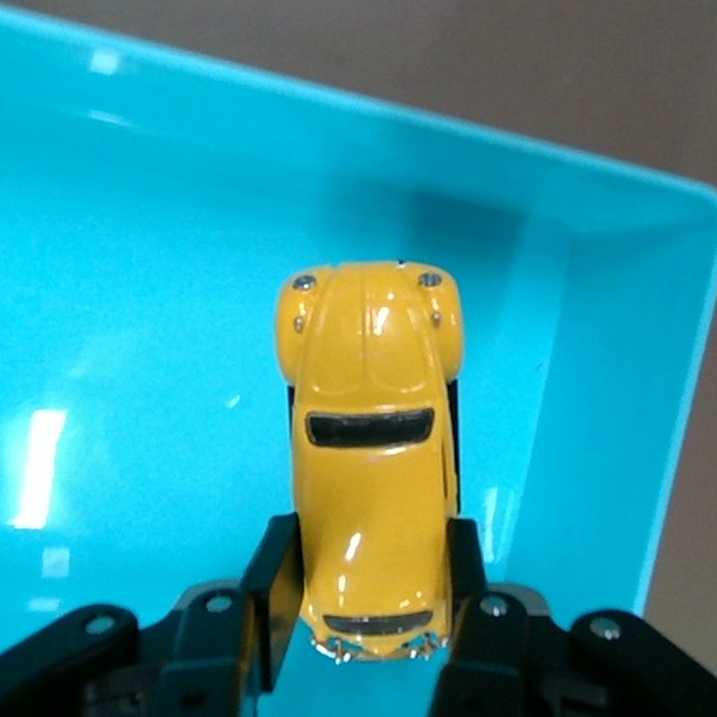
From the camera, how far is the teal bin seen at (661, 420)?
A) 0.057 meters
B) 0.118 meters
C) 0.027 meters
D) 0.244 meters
D) 0.244 meters
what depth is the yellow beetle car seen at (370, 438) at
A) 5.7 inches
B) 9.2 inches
A) 5.7 inches
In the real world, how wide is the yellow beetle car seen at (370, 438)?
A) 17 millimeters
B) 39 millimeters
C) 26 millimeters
B) 39 millimeters
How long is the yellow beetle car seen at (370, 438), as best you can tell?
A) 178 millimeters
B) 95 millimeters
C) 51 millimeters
B) 95 millimeters
